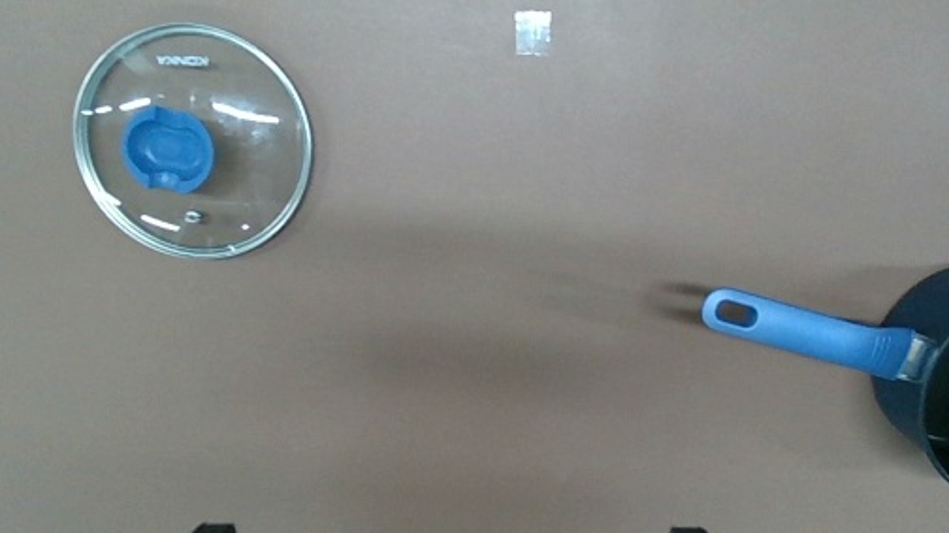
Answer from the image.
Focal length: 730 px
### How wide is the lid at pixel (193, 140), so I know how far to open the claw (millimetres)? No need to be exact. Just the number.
174

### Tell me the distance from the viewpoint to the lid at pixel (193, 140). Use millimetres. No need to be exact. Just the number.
488

